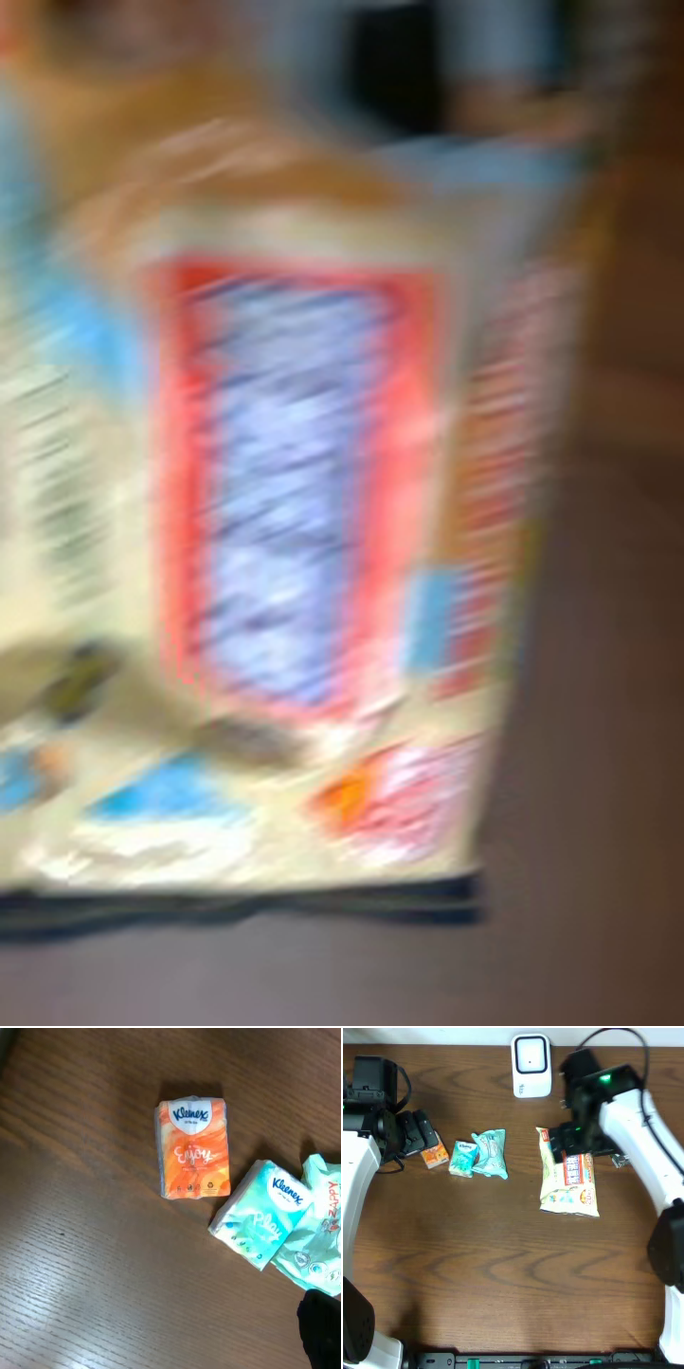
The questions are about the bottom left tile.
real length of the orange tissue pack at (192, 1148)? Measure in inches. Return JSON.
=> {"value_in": 3.0}
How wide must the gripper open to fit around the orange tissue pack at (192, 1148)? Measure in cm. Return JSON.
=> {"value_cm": 5.4}
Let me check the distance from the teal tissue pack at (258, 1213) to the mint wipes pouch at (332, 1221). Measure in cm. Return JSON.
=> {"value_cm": 6.1}
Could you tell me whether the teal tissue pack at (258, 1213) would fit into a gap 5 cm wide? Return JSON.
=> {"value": false}
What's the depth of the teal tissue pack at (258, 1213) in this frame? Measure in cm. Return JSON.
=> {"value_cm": 23.9}
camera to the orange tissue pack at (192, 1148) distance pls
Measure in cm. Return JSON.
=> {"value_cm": 23.1}
